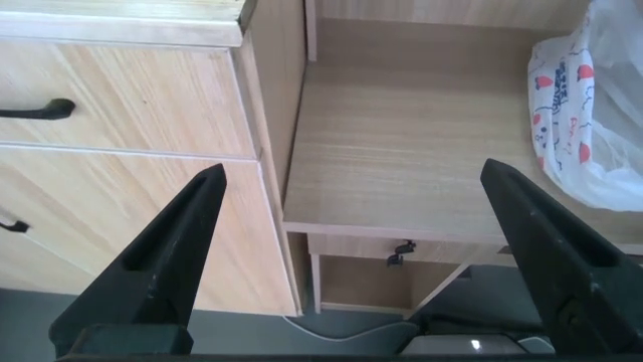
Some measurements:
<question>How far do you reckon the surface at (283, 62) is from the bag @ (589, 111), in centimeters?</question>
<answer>~41 cm</answer>
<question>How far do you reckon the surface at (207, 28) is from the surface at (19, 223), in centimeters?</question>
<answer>~53 cm</answer>
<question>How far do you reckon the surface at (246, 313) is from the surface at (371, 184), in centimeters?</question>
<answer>~70 cm</answer>
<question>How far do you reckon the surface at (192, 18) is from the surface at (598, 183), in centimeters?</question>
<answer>~47 cm</answer>
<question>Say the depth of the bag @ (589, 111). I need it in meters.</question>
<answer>~0.44 m</answer>
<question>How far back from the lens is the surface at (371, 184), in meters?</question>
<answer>~0.46 m</answer>
